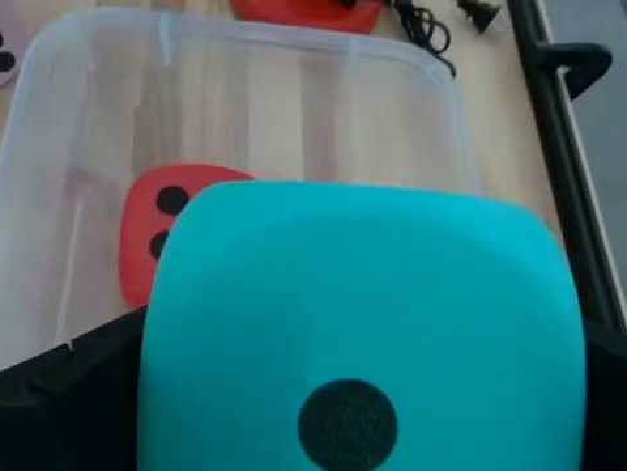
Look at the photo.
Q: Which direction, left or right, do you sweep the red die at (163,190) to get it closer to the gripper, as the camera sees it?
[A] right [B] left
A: A
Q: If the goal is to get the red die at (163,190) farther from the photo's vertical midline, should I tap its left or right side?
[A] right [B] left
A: A
